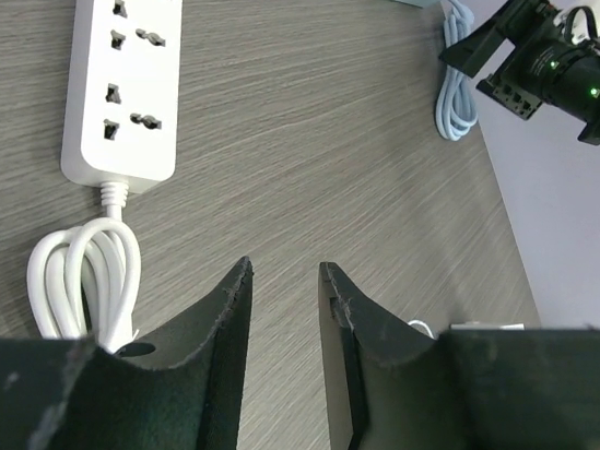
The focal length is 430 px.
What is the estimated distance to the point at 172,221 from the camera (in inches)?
10.23

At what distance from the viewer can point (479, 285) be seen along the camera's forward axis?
54.1 cm

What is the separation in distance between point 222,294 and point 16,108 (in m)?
0.175

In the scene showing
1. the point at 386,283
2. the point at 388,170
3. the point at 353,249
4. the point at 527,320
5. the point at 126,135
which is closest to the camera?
the point at 126,135

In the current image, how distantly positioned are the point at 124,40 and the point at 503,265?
1.834 ft

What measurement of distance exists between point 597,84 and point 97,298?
1.407 ft

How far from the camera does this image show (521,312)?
2.054ft

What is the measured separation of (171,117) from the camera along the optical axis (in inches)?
9.24

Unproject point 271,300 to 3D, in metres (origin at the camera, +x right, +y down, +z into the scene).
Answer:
(-0.020, 0.053, 0.304)

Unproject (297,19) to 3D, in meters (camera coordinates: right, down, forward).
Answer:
(-0.002, -0.180, 0.369)

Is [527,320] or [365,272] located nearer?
[365,272]

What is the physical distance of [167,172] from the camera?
0.228 m

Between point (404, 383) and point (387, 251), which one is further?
point (387, 251)

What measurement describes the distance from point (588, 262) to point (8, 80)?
2.408 feet

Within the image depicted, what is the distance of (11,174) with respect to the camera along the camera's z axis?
20.3 centimetres

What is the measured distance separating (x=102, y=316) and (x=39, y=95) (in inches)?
4.64

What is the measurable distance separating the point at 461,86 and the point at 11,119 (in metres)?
0.505

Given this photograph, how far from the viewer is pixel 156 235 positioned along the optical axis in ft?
0.824

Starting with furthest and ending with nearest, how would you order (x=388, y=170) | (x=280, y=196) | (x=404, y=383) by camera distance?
(x=388, y=170), (x=280, y=196), (x=404, y=383)

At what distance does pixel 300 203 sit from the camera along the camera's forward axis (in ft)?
1.112

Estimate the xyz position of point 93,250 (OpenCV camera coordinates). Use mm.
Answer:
(-99, 12, 204)

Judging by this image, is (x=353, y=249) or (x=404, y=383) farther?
(x=353, y=249)

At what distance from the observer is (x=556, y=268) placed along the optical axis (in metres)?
0.668
